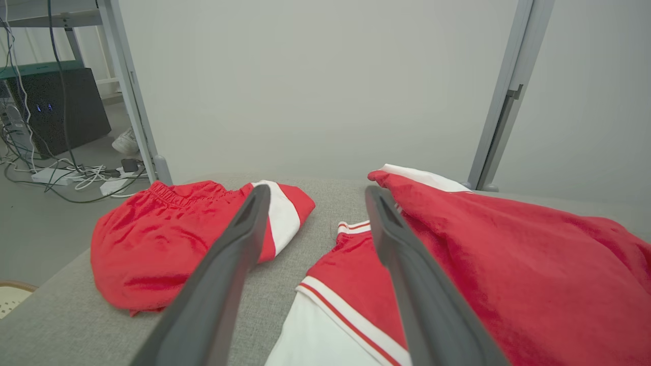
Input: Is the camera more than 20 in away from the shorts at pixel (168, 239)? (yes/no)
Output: no
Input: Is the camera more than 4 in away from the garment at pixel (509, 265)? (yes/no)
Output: yes
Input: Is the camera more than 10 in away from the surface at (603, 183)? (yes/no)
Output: yes
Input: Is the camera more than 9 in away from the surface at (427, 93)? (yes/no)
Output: yes
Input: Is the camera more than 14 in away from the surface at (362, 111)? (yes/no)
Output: yes
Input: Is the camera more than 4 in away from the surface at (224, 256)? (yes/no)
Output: no
